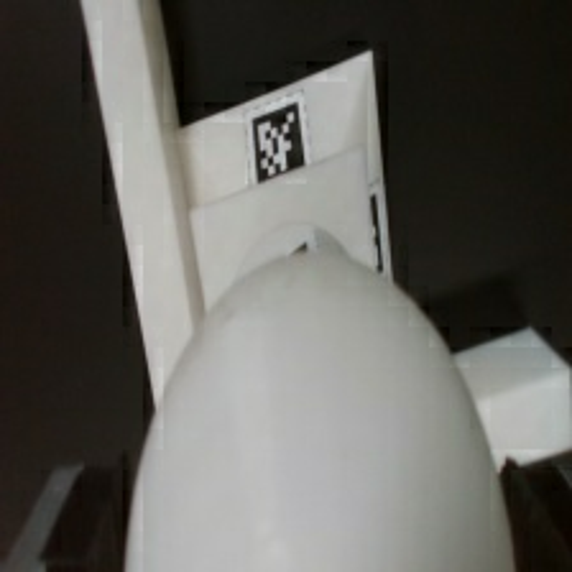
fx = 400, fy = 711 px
hey which is further back, the spot at pixel (509, 391) or the spot at pixel (351, 483)
Answer in a sentence. The spot at pixel (509, 391) lies farther out.
Camera distance of the spot at pixel (16, 141)? A rough figure will do. Answer in a sentence. I'd estimate 18 centimetres.
Report the depth value at the spot at pixel (534, 60). A rough figure will do. Tell me briefly. Depth: 18 centimetres.
